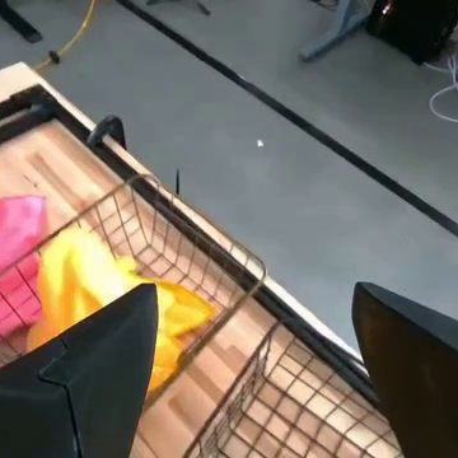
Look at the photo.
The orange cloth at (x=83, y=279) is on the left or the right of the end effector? left
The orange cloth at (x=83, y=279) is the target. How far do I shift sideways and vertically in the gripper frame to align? left 16.4 cm, down 15.3 cm
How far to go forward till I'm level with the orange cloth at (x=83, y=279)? 30.5 cm
